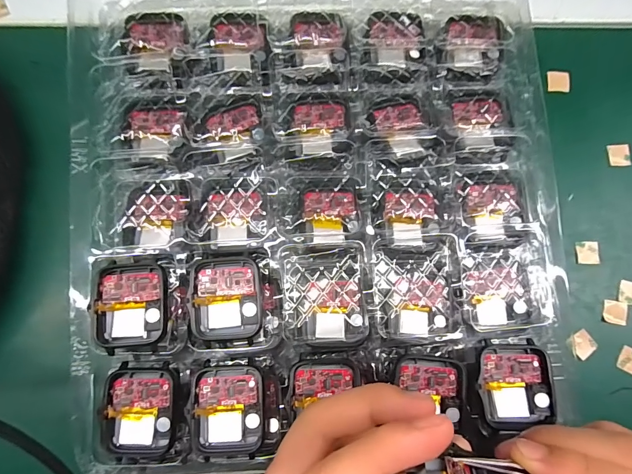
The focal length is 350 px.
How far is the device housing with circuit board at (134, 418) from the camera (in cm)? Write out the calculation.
Edges: (138, 370), (138, 457)
Real span ≈ 4.4 cm
Apparent span = 457 - 370 = 87 px
Depth = focal length × real span / apparent span = 350 × 4.4 / 87 = 17.7 cm
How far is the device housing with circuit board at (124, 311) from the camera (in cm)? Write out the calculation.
Edges: (127, 267), (127, 347)
Real span ≈ 4.1 cm
Apparent span = 347 - 267 = 80 px
Depth = focal length × real span / apparent span = 350 × 4.1 / 80 = 17.9 cm
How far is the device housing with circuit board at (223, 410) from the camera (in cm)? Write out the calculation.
Edges: (228, 367), (228, 454)
Real span ≈ 4.5 cm
Apparent span = 454 - 367 = 87 px
Depth = focal length × real span / apparent span = 350 × 4.5 / 87 = 18.1 cm
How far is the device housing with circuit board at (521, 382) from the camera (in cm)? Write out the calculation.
Edges: (516, 345), (516, 431)
Real span ≈ 4.5 cm
Apparent span = 431 - 345 = 86 px
Depth = focal length × real span / apparent span = 350 × 4.5 / 86 = 18.3 cm
